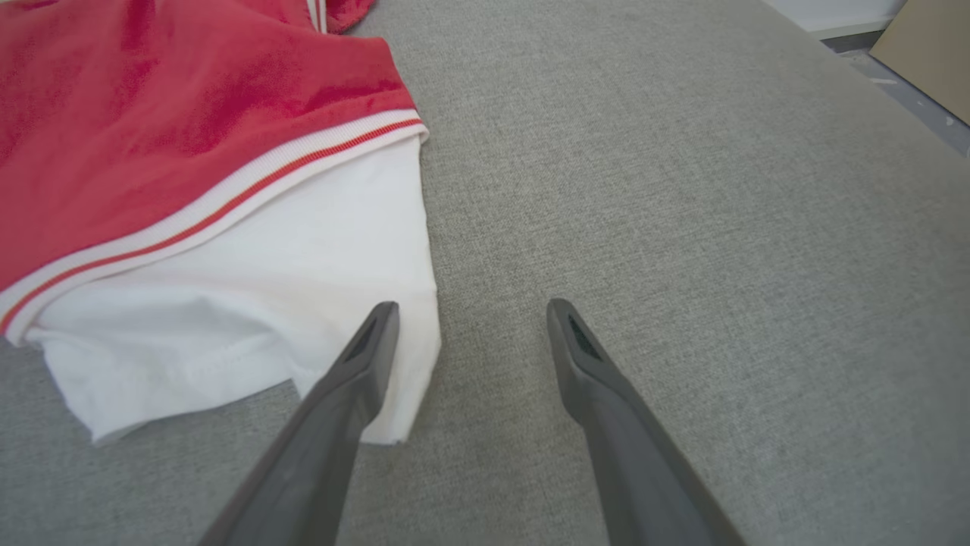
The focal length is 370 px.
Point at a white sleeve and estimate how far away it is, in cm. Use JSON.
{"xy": [251, 280], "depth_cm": 12.4}
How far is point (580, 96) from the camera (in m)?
0.169
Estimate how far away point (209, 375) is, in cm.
11.3
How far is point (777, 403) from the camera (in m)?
0.111
